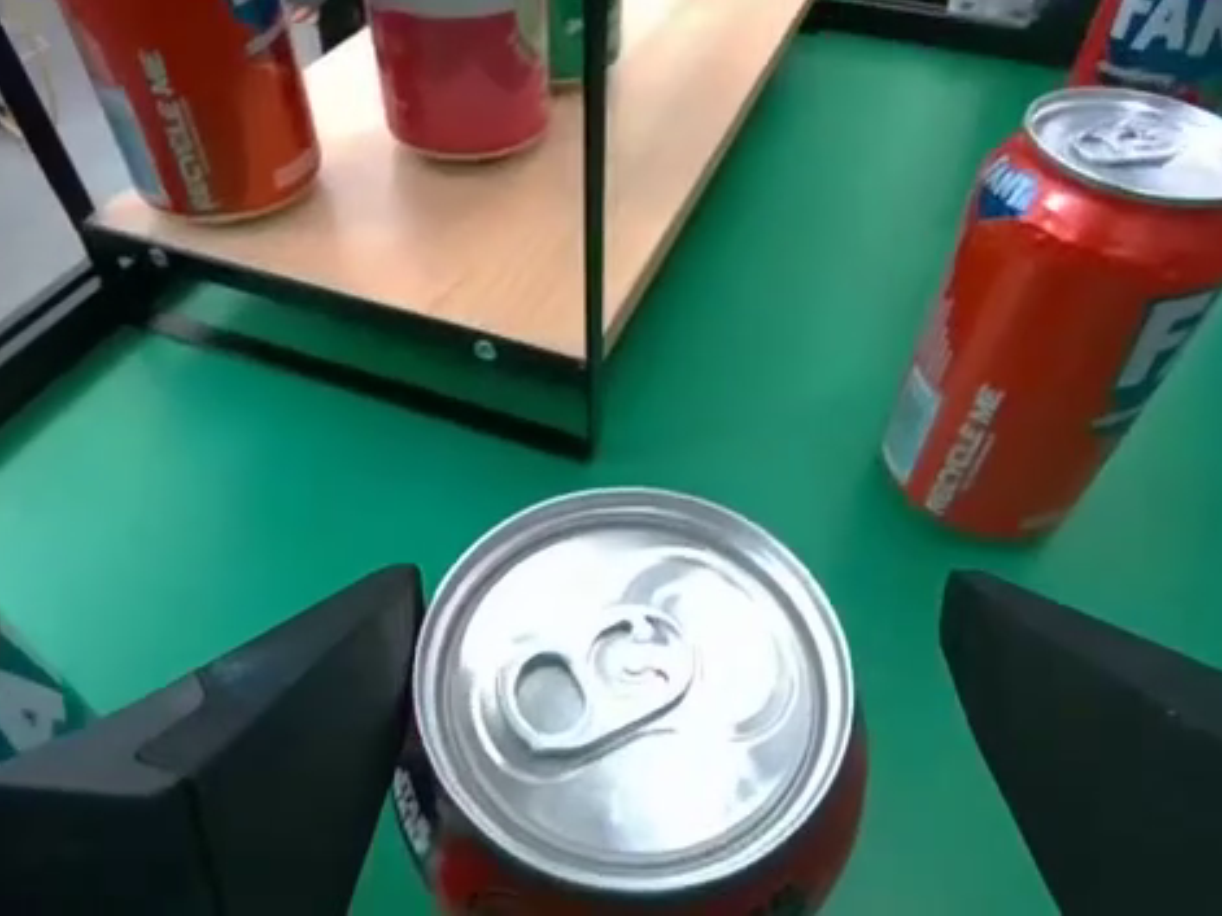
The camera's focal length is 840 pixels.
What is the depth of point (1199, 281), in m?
0.192
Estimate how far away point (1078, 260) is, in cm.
19.3
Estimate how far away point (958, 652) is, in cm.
10.2
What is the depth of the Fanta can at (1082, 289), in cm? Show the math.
Physical size ≈ 6.3 cm
Edge pixels: (966, 208), (1176, 356)
Apparent size = √((1176 − 966)² + (356 − 208)²) = 257 px
Distance from the camera = focal length × physical size / apparent size = 840 × 6.3 / 257 = 20.6 cm
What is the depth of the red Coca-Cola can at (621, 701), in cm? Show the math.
Physical size ≈ 5.2 cm
Edge pixels: (413, 701), (852, 701)
Apparent size = 852 − 413 = 439 px
Distance from the camera = focal length × physical size / apparent size = 840 × 5.2 / 439 = 9.9 cm
